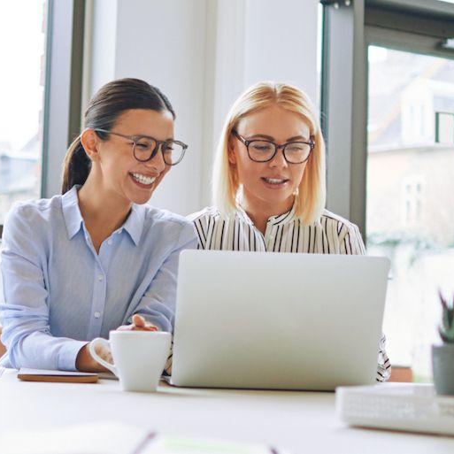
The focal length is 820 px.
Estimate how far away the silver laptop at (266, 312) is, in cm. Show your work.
Opposite edges: (175, 318), (382, 324)
True span ~ 33.0 cm
Span in pixels = sqrt((382 - 175)**2 + (324 - 318)**2) = 207 px
Depth = focal length * true span / span in pixels = 820 * 33.0 / 207 = 130.7 cm
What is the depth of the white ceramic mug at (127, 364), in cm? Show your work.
Opposite edges: (88, 349), (171, 349)
True span ~ 13.0 cm
Span in pixels = 171 - 88 = 83 px
Depth = focal length * true span / span in pixels = 820 * 13.0 / 83 = 128.4 cm
